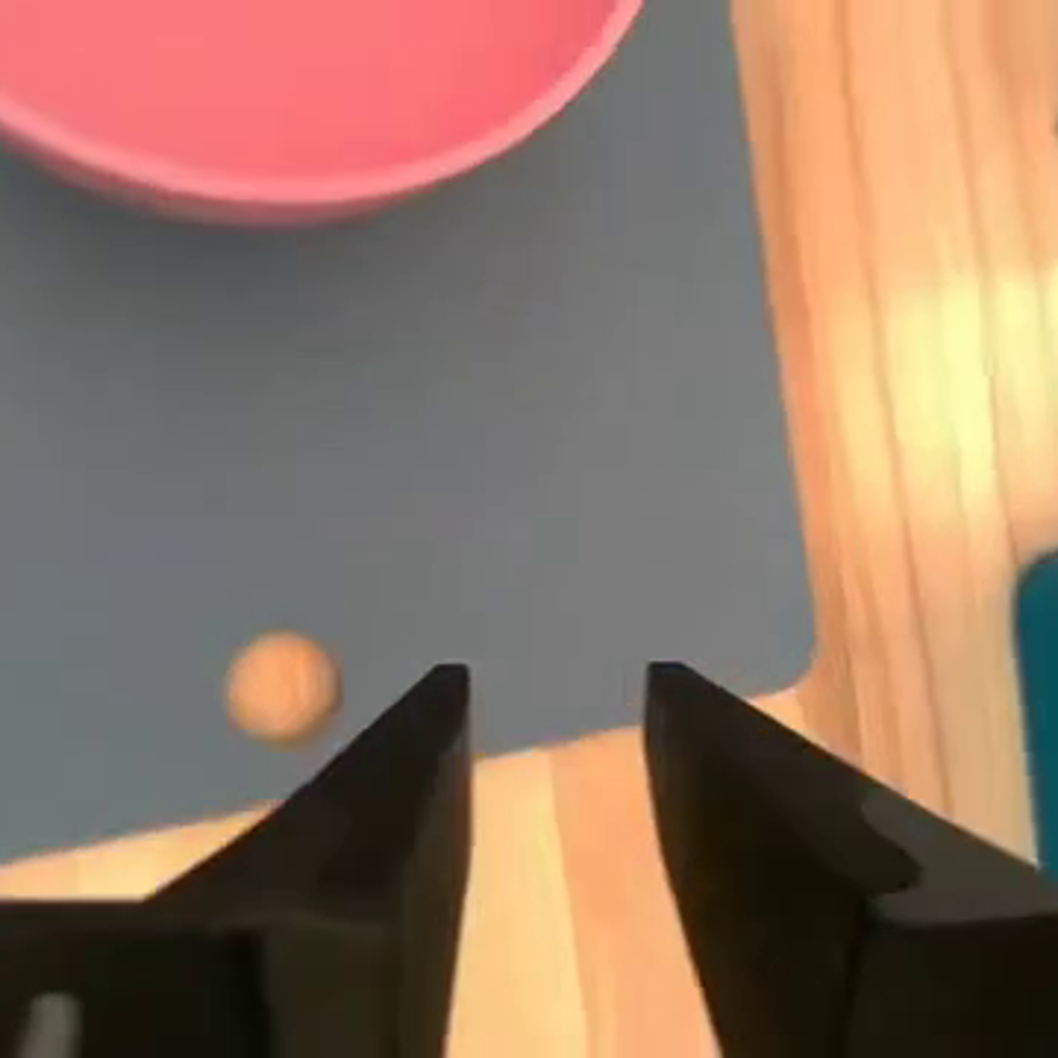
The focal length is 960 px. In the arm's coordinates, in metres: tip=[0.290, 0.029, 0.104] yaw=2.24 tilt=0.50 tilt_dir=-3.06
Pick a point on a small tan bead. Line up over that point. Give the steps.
Small tan bead: at (280, 683)
Where the gripper would land: (375, 639)
Offset right in the image: about -0.022 m
Offset up in the image: about -0.010 m
Image right, in the arm's axes = (cos(yaw), sin(yaw)) = (cos(2.24), sin(2.24)) = (-0.620, 0.784)
Image up, in the arm's axes = (-sin(yaw), cos(yaw)) = (-0.784, -0.620)
Move = offset right * image right + offset up * image up = -0.022 * (-0.620, 0.784) + (-0.010) * (-0.784, -0.620) = (0.021, -0.011) m
Goal = tip + move = (0.290, 0.029) + (0.021, -0.011) = (0.311, 0.018) m
Length of the move = sqrt(0.021^2 + (-0.011)^2) = 0.024 m
Lined up already (within 0.02 m)? 0.024 >= 0.02, so no
